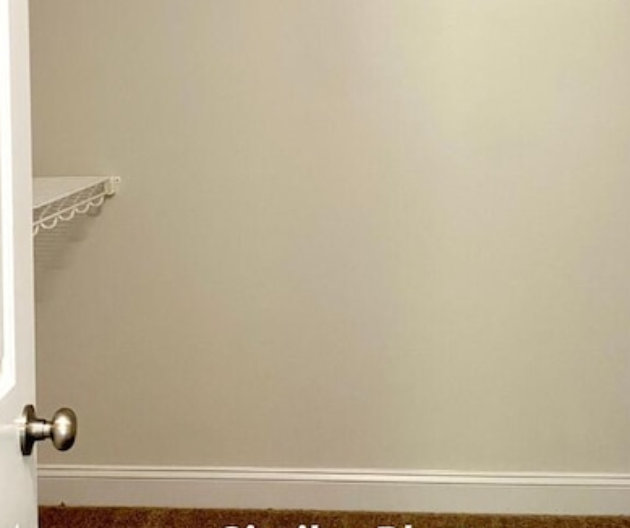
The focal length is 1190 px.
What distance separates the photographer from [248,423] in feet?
9.85

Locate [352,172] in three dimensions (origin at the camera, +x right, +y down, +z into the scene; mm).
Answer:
(91, -224, 2898)

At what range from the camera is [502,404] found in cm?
294

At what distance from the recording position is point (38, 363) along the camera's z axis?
300 cm

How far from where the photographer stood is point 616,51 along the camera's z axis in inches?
111

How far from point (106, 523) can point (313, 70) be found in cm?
121

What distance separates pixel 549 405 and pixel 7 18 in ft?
6.83

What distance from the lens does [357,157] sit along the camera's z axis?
2.89 metres

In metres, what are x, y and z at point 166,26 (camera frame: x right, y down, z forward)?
(-0.36, -0.57, 2.88)

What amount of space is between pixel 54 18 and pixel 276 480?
1.27 metres

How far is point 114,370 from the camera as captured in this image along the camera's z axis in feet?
9.85

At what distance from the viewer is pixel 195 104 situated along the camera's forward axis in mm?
2895

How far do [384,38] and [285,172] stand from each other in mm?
403

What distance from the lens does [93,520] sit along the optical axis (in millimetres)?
2921

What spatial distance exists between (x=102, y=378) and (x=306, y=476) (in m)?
0.57

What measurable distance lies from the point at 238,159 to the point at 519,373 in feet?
2.85

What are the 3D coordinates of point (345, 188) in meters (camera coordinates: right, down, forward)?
(0.08, -0.18, 2.90)

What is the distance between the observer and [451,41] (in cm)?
283
